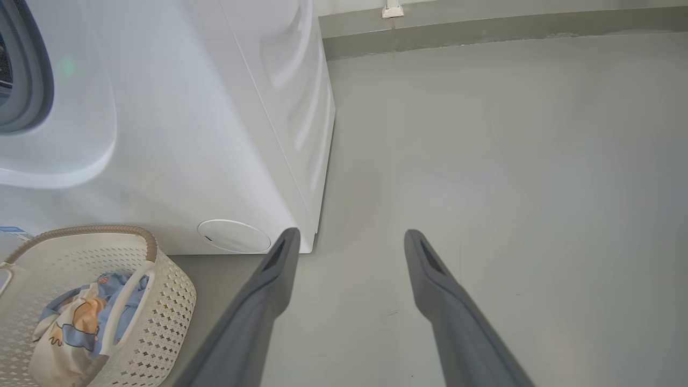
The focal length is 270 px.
Q: What's the as-the-crow-flies distance from the spot at pixel (x=191, y=50) to the spot at pixel (x=221, y=285)?
1) 9 centimetres
2) 15 centimetres
3) 24 centimetres
4) 37 centimetres
A: 4)
Q: i need the depth for the spot at pixel (x=221, y=285)
1) 18 centimetres
2) 11 centimetres
3) 44 centimetres
4) 28 centimetres
A: 3)
Q: Of the two, the spot at pixel (x=511, y=85) and the spot at pixel (x=56, y=164), which is closest to the camera?
1) the spot at pixel (x=56, y=164)
2) the spot at pixel (x=511, y=85)
A: 1)
Q: Which is the far one, the spot at pixel (x=171, y=327) or the spot at pixel (x=191, y=50)?
1) the spot at pixel (x=171, y=327)
2) the spot at pixel (x=191, y=50)
A: 1)
Q: which one closer to camera, the spot at pixel (x=242, y=214) or the spot at pixel (x=349, y=185)?
1) the spot at pixel (x=349, y=185)
2) the spot at pixel (x=242, y=214)
A: 2)
Q: In the actual world, the spot at pixel (x=511, y=85) is how far from the spot at pixel (x=242, y=214)?
1) 20 centimetres
2) 37 centimetres
3) 68 centimetres
A: 3)
Q: Estimate how far the spot at pixel (x=171, y=327) lies from the spot at pixel (x=349, y=185) in the physical scene.
1) 9 centimetres
2) 18 centimetres
3) 5 centimetres
4) 36 centimetres
A: 4)
